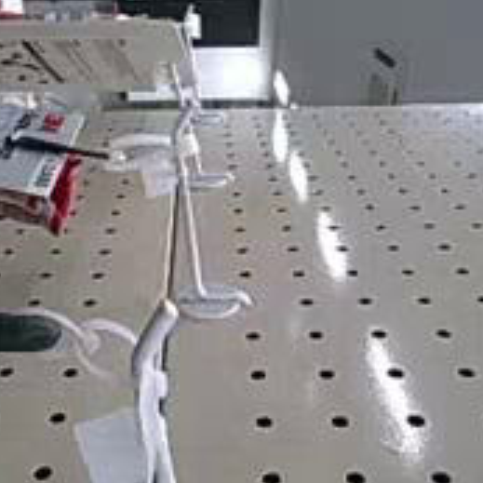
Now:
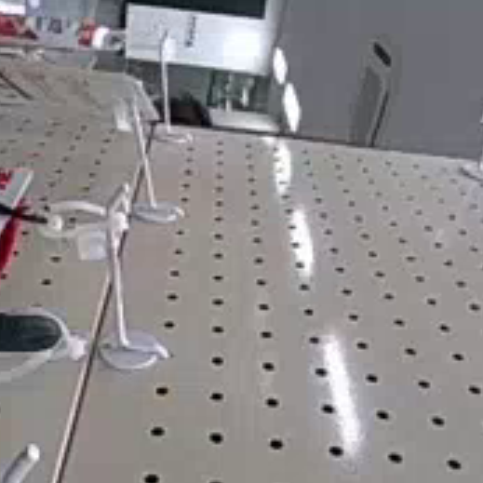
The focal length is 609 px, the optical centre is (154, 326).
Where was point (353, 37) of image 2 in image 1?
[352, 45]
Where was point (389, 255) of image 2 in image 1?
[464, 190]
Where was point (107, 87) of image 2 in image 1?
[146, 46]
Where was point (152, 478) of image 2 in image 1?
[264, 421]
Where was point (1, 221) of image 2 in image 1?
[59, 160]
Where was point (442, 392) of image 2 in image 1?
out of view
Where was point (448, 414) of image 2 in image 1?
out of view
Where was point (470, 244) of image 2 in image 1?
out of view
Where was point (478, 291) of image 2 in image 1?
out of view
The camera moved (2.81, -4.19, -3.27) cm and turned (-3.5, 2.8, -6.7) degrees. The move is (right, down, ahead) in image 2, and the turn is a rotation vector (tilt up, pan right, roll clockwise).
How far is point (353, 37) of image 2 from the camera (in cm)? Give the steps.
Same point in image 1: (352, 45)
Lens distortion: small
With the camera's turn undone = (352, 45) rotated by (3.5, -2.8, 6.7) degrees = (359, 28)
Shift in y = 28 − 37 = -9 px, too small to triangulate
Depth ≈ 401.4 cm
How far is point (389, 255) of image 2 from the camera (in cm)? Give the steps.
Same point in image 1: (464, 190)
Lens distortion: small
With the camera's turn undone = (464, 190) rotated by (3.5, -2.8, 6.7) degrees = (447, 189)
Shift in y = 189 − 255 = -66 px
Pixels from centre = 189 − 326 = -137 px
Depth = (focal length × move down − pixels from centre × move ahead) / shift = (609 × (-4.19) − (-137) × (-3.27)) / (-66) = (-2551.71 − 447.99) / (-66) = -2999.7 / (-66) = 45.4 cm
